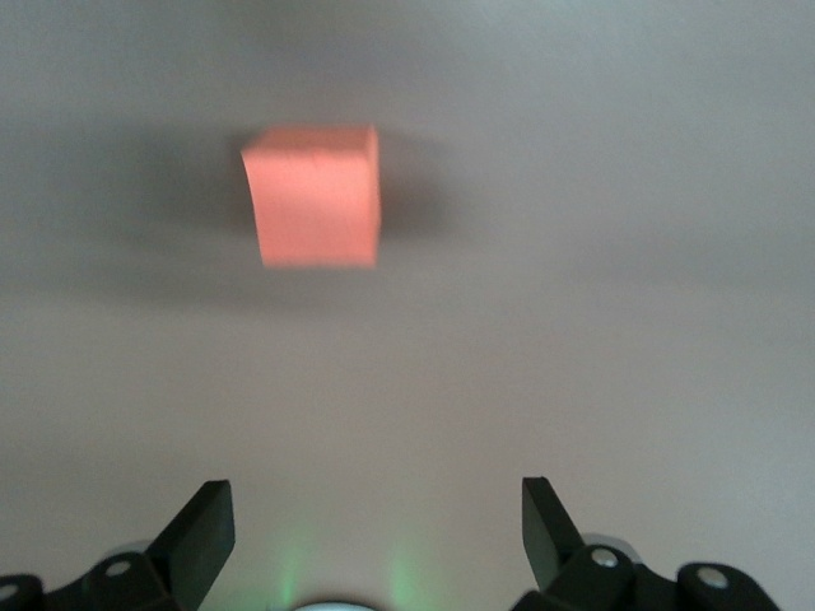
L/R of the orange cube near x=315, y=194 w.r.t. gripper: Left
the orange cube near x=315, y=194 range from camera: 24.5 cm
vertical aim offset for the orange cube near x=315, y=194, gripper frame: Up: 10.6 cm
